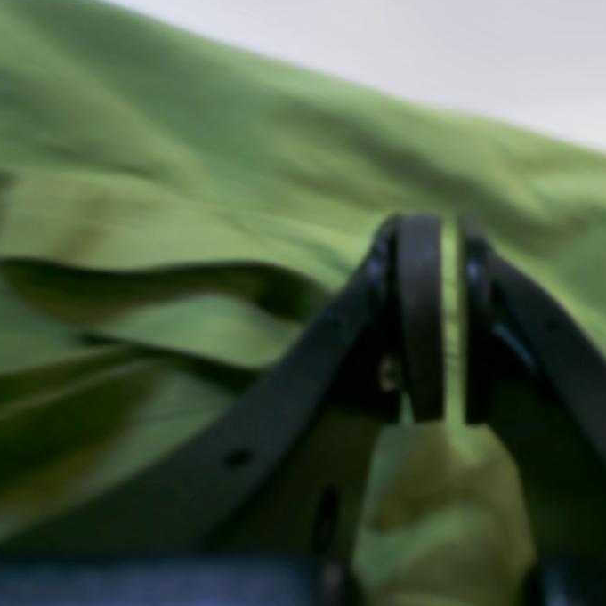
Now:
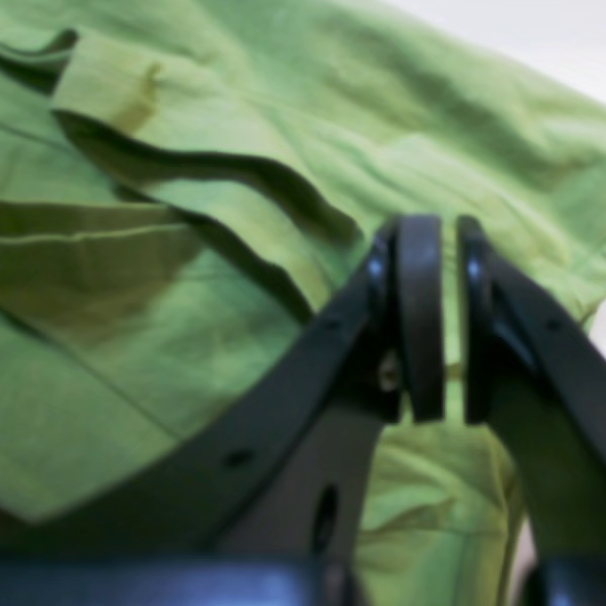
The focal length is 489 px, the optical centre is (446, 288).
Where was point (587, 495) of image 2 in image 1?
on the gripper
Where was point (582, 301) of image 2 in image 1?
hidden
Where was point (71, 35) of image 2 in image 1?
[7, 172]
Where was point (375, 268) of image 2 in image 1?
on the gripper
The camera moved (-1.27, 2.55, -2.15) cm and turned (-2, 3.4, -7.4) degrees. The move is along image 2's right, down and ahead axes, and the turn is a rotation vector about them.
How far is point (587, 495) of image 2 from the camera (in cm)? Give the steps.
Match in image 1: it moves with the camera, so can't triangulate
Depth by eye ~ 6.2 cm
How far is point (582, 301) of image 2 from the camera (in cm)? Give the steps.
Match in image 1: hidden, so can't triangulate
Depth by eye ~ 17.8 cm
